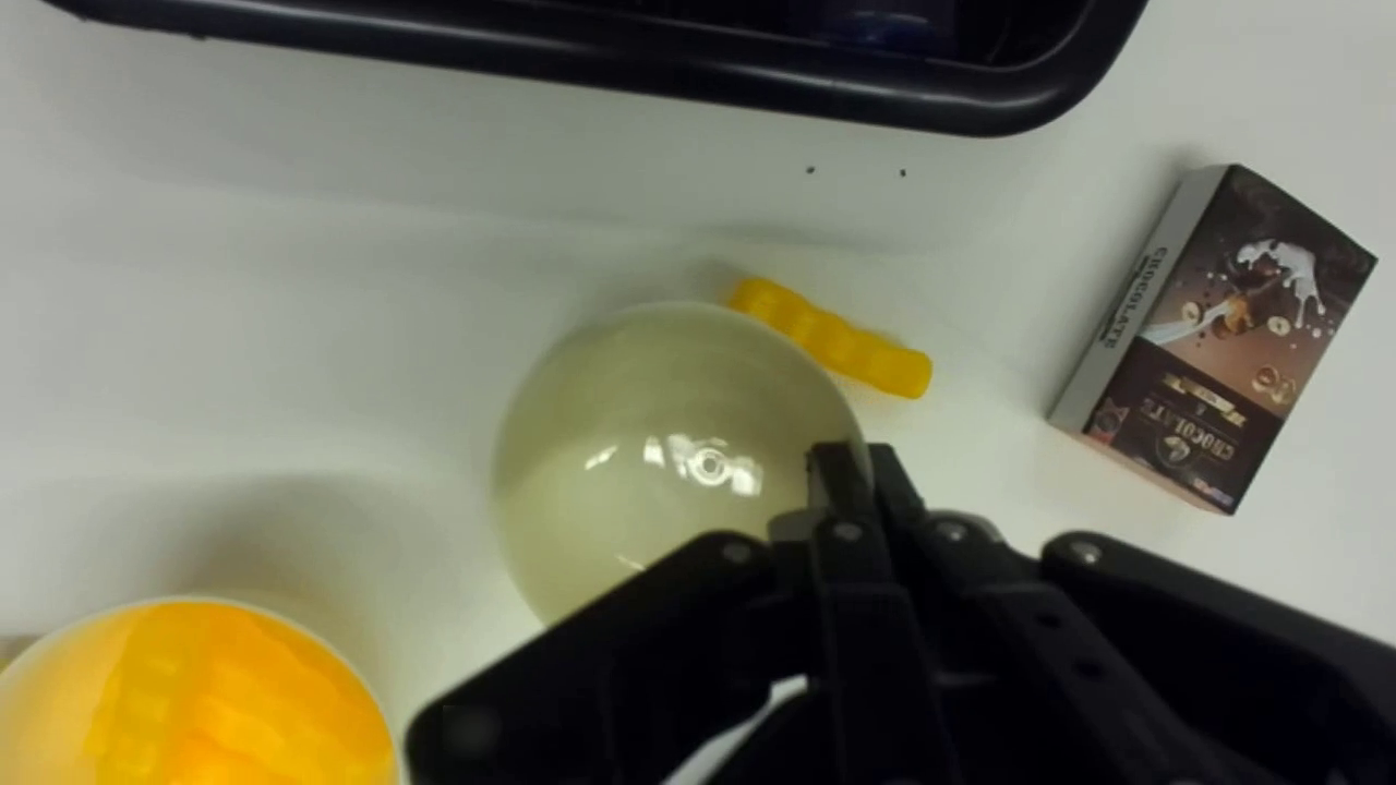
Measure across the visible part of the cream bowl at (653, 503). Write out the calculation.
Actual span ≈ 8.0 cm
Edges: (490, 499), (831, 379)
Span in the image = sqrt((831 - 490)^2 + (499 - 379)^2) = 361 px
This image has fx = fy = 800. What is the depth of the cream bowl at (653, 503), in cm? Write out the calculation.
Distance from the camera = focal length * actual span / span in the image = 800 * 8.0 / 361 = 17.7 cm
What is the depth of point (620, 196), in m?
0.191
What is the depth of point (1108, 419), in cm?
19.4
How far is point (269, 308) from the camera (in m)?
0.183
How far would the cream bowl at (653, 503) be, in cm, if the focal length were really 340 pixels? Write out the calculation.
Distance from the camera = focal length * actual span / span in the image = 340 * 8.0 / 361 = 7.5 cm
